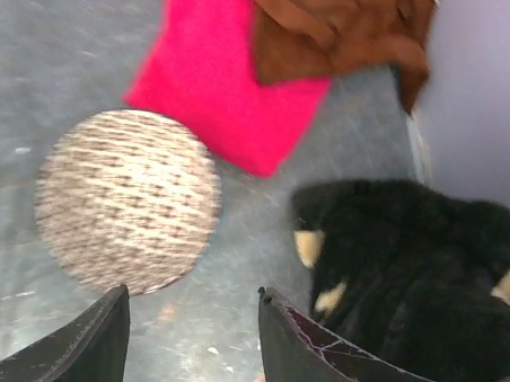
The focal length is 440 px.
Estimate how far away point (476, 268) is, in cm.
26.6
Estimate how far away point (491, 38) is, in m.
0.37
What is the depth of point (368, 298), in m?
0.32
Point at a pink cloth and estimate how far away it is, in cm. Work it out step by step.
Location: (194, 81)
Opposite edges: (163, 30), (314, 115)
Span in pixels = √((314 - 163)² + (115 - 30)²) = 173 px
Actual span ≈ 15.9 cm
Distance = focal length · actual span / span in pixels = 440 · 15.9 / 173 = 40.4 cm
